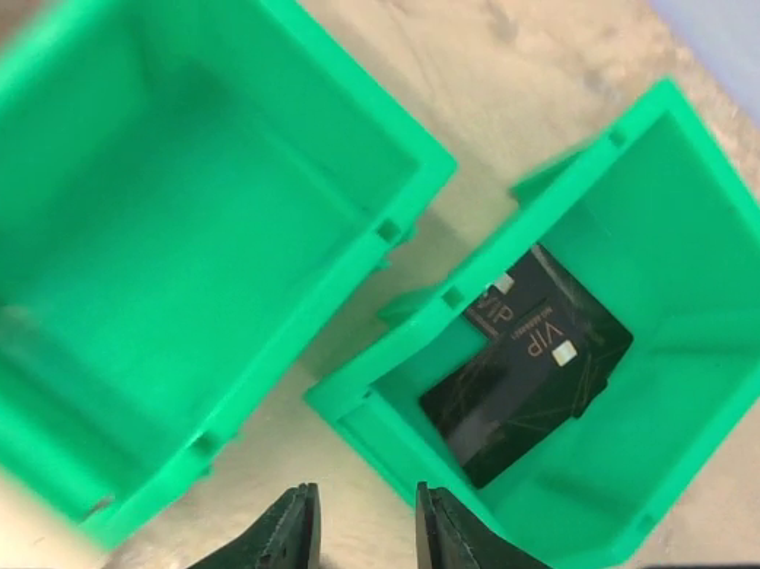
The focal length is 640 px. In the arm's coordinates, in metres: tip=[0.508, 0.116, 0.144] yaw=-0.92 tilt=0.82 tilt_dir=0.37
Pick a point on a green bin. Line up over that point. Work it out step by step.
Green bin: at (703, 241)
Going straight down, the gripper lands at: (278, 453)
Offset right in the picture ~ 0.177 m
Offset up in the picture ~ 0.092 m
Picture right, in the arm's axes = (cos(yaw), sin(yaw)) = (cos(-0.92), sin(-0.92)) = (0.606, -0.796)
Picture up, in the arm's axes = (-sin(yaw), cos(yaw)) = (0.796, 0.606)
Move = offset right * picture right + offset up * picture up = 0.177 * (0.606, -0.796) + 0.092 * (0.796, 0.606) = (0.180, -0.085) m
Target = tip + move = (0.508, 0.116) + (0.180, -0.085) = (0.688, 0.031) m
Length of the move = sqrt(0.180**2 + (-0.085)**2) = 0.199 m
Lined up before the move (within 0.02 m)? 0.199 >= 0.02, so no
